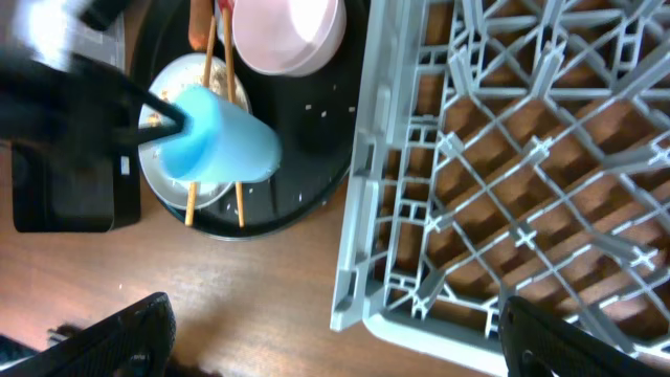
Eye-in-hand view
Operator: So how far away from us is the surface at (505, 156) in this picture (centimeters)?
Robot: 27.5 cm
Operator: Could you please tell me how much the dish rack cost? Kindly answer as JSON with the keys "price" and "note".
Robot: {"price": null, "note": "The photo does not show what the dish rack cost, so I can't tell."}
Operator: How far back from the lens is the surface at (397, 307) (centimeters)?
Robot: 31.2 cm
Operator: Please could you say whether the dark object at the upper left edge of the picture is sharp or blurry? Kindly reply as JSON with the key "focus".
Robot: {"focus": "blurry"}
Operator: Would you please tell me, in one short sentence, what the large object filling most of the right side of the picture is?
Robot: It is a pale plastic rack with an open lattice base.
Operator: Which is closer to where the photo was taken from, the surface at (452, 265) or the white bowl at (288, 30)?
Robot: the surface at (452, 265)
